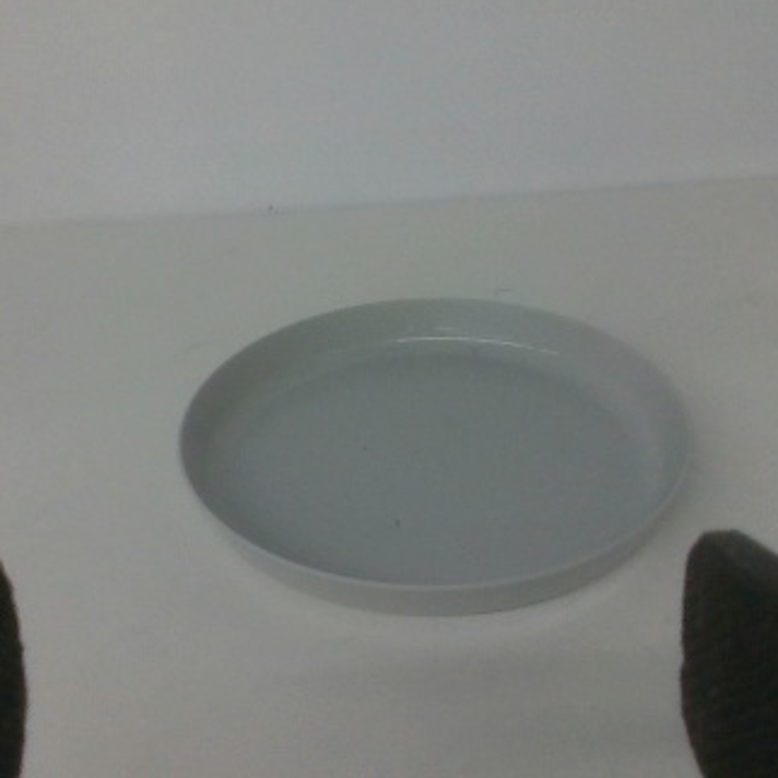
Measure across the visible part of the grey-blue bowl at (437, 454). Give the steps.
Physical span ≈ 17.9 cm
Edge pixels: (181, 456), (687, 456)
Span in the image = 687 - 181 = 506 px
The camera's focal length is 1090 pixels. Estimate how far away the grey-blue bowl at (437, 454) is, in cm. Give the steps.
Distance from the camera = focal length * physical span / span in the image = 1090 * 17.9 / 506 = 38.6 cm
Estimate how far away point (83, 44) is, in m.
0.58
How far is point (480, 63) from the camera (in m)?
0.58
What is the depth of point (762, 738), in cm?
10.1
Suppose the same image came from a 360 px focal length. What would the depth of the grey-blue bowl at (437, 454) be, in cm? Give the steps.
Distance from the camera = focal length * physical span / span in the image = 360 * 17.9 / 506 = 12.7 cm
